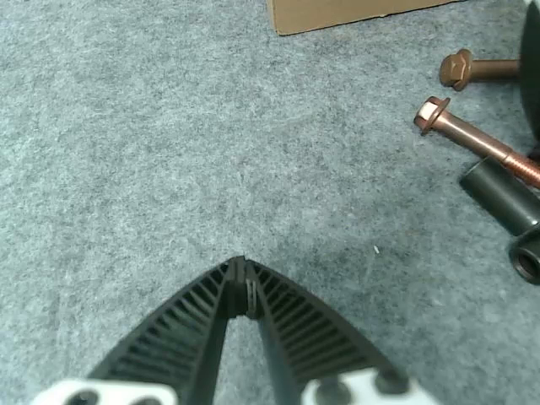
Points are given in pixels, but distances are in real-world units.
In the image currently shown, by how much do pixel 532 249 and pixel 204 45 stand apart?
8.25 inches

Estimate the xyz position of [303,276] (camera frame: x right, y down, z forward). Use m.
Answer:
(0.016, 0.034, 0.174)

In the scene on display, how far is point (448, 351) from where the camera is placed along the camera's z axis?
15.5cm

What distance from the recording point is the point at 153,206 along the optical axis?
0.20 meters

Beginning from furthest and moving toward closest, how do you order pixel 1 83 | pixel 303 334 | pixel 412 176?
1. pixel 1 83
2. pixel 412 176
3. pixel 303 334

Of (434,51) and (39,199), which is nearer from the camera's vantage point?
(39,199)

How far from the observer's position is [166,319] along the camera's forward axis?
97mm

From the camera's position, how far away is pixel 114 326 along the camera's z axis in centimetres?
17.1

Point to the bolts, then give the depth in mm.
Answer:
(472,139), 185 mm

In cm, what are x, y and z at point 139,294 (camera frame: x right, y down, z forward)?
(-6.0, 4.2, 17.7)

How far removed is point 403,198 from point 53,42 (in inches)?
9.70

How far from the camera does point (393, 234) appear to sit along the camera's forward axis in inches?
7.01

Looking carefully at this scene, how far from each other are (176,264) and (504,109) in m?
0.19

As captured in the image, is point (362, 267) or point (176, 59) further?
point (176, 59)

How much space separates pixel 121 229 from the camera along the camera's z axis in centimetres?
19.2

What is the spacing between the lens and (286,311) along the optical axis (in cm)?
10.4

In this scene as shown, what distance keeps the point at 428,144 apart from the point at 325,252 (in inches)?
3.14

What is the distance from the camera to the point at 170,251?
0.605 feet
